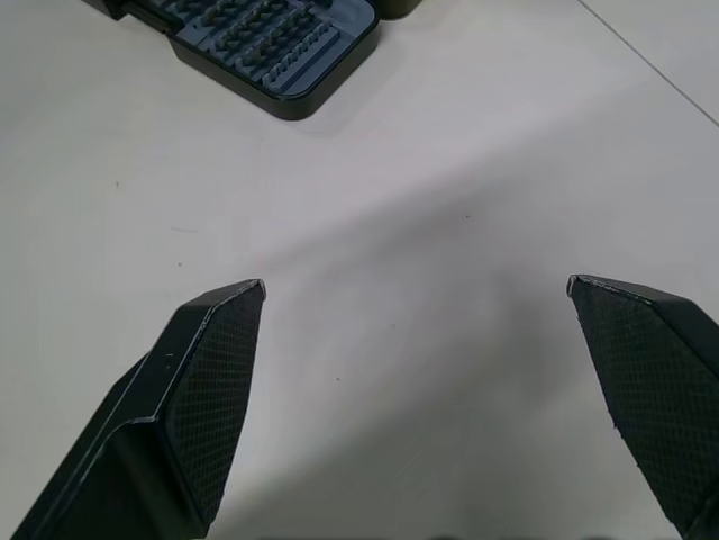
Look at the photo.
The estimated depth of the spot at pixel 402,216 from the camera is 18 centimetres.
distance from the spot at pixel 231,444 to the spot at pixel 402,23 is roughly 23 centimetres
The z-distance from the camera to the spot at pixel 600,340 is 9 centimetres.
